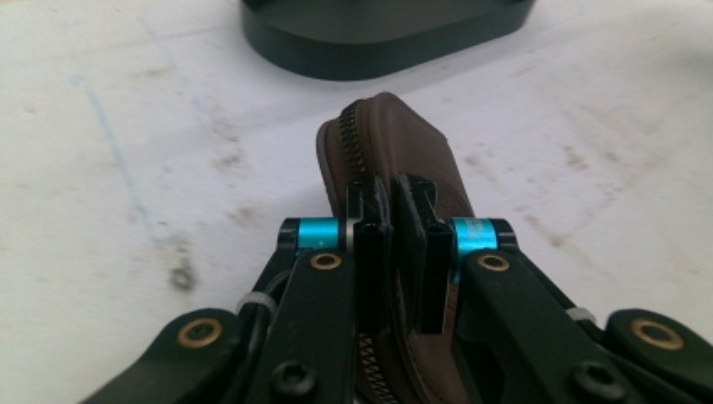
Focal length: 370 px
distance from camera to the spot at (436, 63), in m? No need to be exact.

0.30 m

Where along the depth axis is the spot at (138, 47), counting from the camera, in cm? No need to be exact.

26 cm

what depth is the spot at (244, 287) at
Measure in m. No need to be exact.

0.17 m

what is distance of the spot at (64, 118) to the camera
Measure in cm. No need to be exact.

22 cm

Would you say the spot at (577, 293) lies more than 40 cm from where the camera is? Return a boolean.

False

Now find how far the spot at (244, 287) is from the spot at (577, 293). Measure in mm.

168 mm

